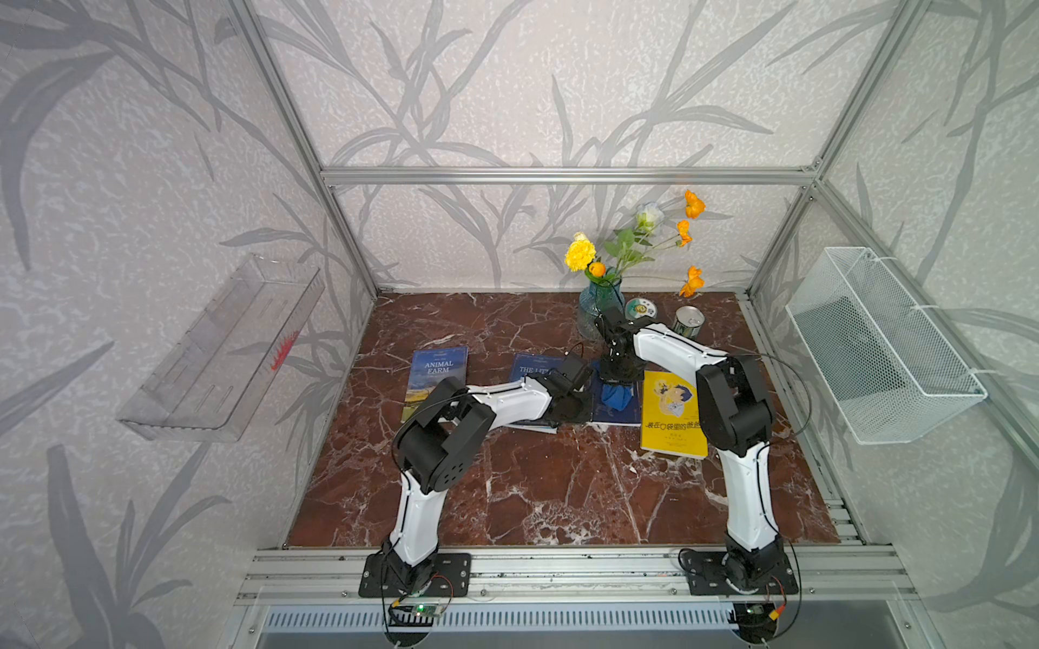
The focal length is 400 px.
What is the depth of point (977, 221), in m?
0.635
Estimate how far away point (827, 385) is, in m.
0.789
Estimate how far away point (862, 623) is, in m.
0.713
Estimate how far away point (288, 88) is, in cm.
81.9
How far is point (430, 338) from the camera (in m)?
1.121
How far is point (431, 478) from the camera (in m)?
0.507
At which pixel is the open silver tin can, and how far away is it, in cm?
(689, 317), 109.4 cm
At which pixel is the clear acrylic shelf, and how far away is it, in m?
(212, 380), 0.686 m
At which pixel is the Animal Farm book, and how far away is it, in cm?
(434, 364), 104.9 cm
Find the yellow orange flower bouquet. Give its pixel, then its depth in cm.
(626, 246), 94.6 cm
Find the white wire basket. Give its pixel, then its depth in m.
(905, 390), 0.612 m
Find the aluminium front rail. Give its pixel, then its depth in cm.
(848, 574), 77.1 cm
